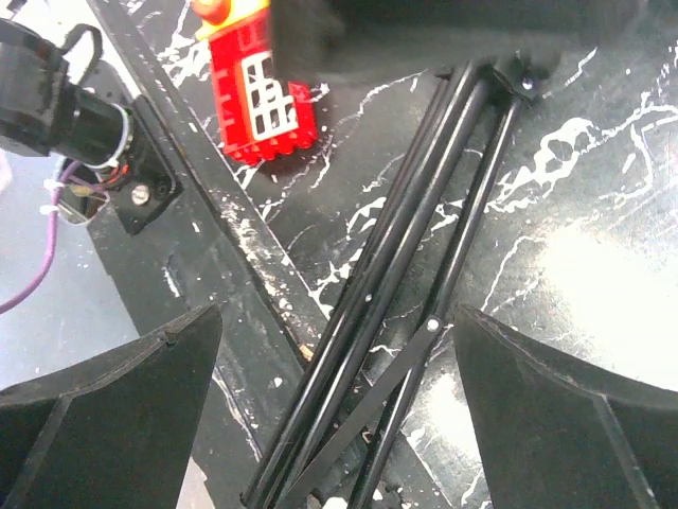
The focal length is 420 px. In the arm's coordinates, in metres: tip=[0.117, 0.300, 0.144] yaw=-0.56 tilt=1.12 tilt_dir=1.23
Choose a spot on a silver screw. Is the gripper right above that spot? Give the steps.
Silver screw: at (140, 193)
Where the gripper would land: (417, 327)
Error right in the image ~ -0.251 m
Error up in the image ~ 0.124 m
Image right, in the arm's axes = (cos(yaw), sin(yaw)) = (cos(-0.56), sin(-0.56)) = (0.847, -0.531)
Image up, in the arm's axes = (-sin(yaw), cos(yaw)) = (0.531, 0.847)
Move = error right * image right + error up * image up = -0.251 * (0.847, -0.531) + 0.124 * (0.531, 0.847) = (-0.147, 0.238) m
New position = tip + move = (0.117, 0.300) + (-0.147, 0.238) = (-0.030, 0.538) m
Length of the move = sqrt((-0.147)**2 + 0.238**2) = 0.280 m
Lined up (within 0.02 m)? 0.280 >= 0.02, so no
